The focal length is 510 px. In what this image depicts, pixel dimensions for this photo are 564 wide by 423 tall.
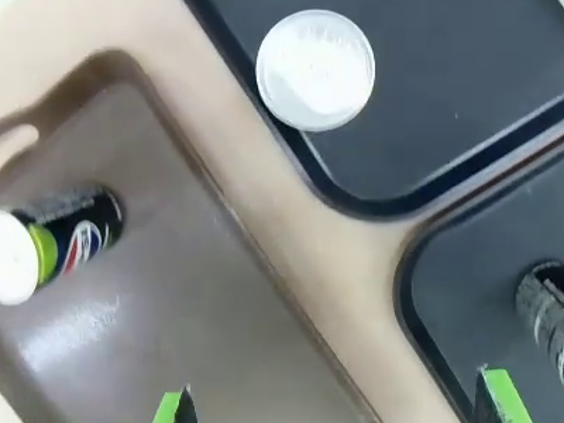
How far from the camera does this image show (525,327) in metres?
0.339

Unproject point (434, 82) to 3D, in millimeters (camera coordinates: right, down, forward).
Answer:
(98, -85, 314)

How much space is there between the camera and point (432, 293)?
343 millimetres

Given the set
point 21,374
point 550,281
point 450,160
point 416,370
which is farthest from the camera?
point 21,374

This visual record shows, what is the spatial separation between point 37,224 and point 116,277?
125 millimetres

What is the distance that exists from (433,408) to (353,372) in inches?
2.80

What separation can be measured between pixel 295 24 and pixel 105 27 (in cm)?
19.2

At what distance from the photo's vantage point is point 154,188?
354 mm

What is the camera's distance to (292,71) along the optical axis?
213mm

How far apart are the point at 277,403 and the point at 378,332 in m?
0.099

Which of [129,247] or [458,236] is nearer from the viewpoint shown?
[458,236]

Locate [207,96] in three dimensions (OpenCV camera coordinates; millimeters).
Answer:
(-50, -78, 338)

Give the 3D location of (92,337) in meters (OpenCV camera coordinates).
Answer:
(-0.156, 0.101, 0.388)

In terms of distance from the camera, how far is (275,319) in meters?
0.362

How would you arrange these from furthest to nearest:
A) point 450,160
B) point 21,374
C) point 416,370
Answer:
point 21,374
point 416,370
point 450,160

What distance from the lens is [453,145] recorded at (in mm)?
321

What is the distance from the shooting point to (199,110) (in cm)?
34.0

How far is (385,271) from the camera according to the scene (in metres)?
0.346

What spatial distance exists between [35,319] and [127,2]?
0.265 metres

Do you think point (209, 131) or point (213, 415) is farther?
point (213, 415)

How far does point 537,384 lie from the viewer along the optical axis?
346 millimetres

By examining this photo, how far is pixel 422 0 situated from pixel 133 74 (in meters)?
0.199
